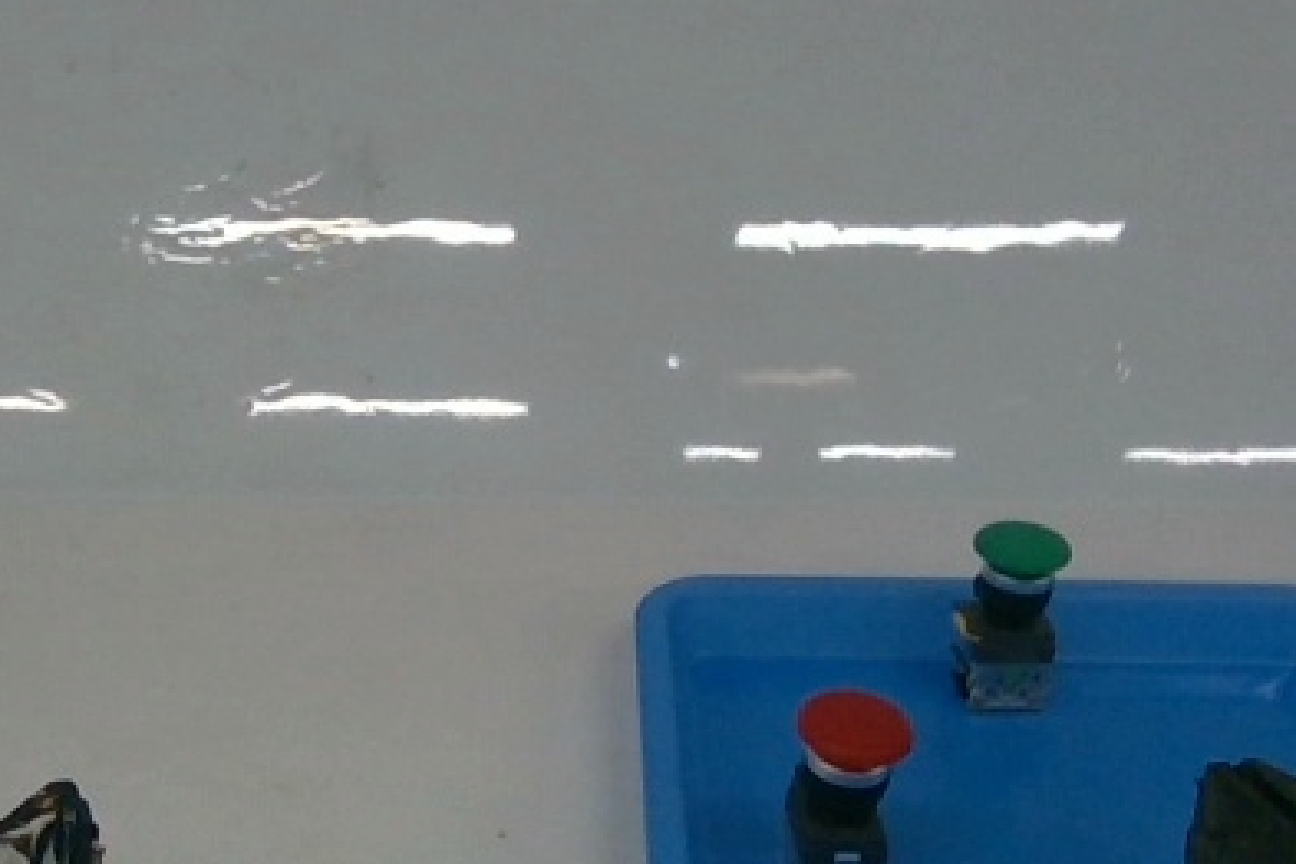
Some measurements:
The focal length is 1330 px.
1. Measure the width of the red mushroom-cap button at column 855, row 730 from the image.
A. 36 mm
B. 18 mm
A
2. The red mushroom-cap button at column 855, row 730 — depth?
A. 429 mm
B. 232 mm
A
